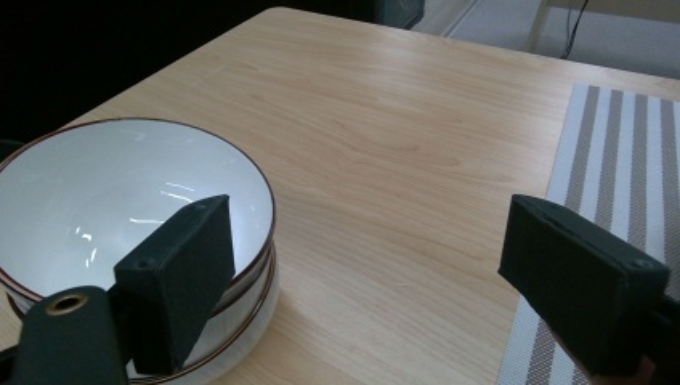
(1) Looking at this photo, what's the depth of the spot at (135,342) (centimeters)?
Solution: approximately 6.5 centimeters
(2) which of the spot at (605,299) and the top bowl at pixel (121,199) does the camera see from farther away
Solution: the top bowl at pixel (121,199)
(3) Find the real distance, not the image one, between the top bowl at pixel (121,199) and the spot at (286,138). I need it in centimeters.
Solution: approximately 20.4 centimeters
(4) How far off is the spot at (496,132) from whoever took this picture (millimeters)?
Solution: approximately 354 millimeters
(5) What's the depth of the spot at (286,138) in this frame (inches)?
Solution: approximately 14.4 inches
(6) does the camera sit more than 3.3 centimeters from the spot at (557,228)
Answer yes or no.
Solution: yes
